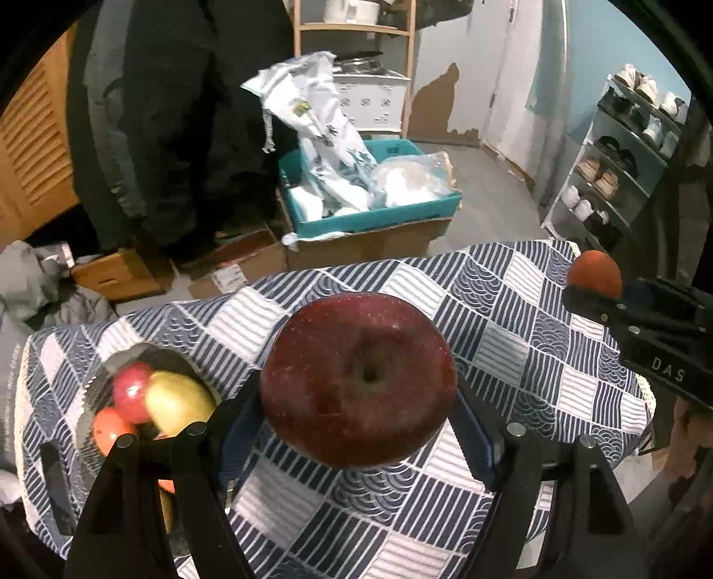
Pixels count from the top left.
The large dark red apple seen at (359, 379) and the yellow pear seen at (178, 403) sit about 0.20 metres from each other.
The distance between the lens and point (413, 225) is 0.54 metres.
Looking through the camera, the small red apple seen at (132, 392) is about 0.20 metres away.
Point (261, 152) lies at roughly 0.46 metres from the camera.
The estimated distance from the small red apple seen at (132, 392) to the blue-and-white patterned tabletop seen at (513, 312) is 0.50 metres.
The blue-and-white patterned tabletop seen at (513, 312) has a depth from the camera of 0.36 metres.
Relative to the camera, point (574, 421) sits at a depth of 0.26 metres.
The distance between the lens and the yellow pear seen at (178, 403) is 0.19 metres.
